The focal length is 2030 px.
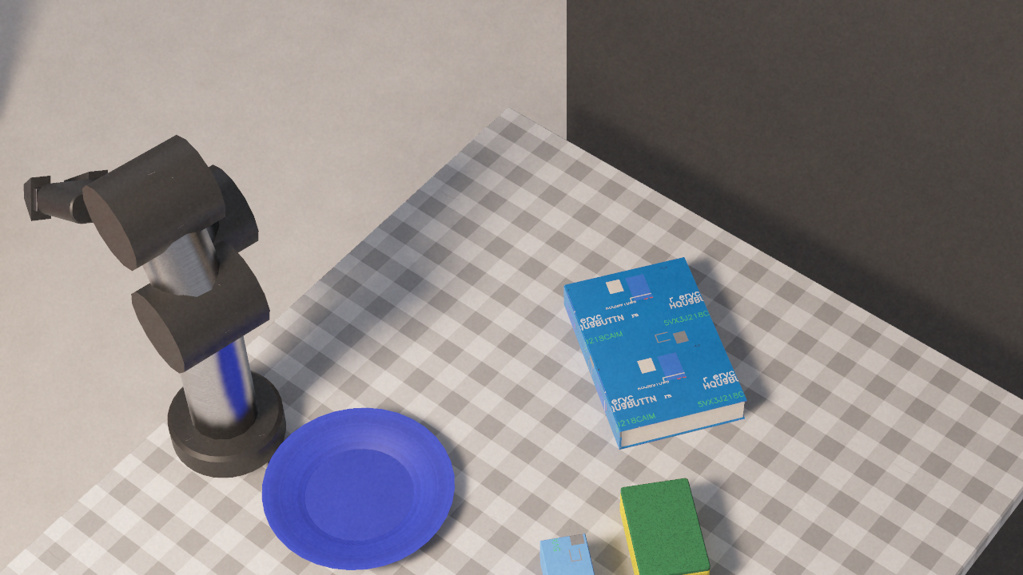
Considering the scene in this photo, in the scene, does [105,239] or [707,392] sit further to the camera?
[707,392]

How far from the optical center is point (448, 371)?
79.75 inches

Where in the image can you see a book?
(653, 353)

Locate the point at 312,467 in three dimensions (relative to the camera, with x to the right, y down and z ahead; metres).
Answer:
(-0.192, 0.173, 1.950)

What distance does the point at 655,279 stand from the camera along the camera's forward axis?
2.05 m

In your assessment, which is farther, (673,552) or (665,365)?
(665,365)

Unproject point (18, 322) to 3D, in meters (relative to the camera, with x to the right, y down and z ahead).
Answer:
(-0.710, 0.050, 2.922)

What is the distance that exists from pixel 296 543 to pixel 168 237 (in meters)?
0.33

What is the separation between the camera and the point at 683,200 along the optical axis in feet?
7.75

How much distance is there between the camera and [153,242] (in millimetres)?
1741

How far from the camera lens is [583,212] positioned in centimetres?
215.3

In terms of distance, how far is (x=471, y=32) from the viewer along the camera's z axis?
3275mm

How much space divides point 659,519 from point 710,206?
22.37 inches

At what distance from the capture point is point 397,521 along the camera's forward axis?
1.91 metres

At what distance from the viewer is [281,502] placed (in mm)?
1918

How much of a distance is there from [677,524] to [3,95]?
1.73 m

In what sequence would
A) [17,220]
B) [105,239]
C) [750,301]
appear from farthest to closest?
1. [17,220]
2. [750,301]
3. [105,239]

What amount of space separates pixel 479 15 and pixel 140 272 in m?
0.72
